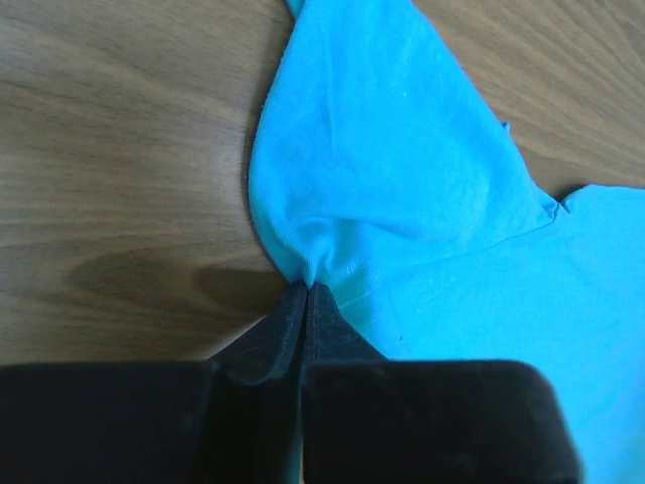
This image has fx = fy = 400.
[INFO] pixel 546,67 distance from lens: 197 mm
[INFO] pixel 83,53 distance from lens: 101 mm
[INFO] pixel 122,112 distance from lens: 108 mm
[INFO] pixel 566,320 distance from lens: 273 mm
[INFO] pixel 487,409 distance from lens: 31 mm
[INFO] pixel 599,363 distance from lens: 318 mm
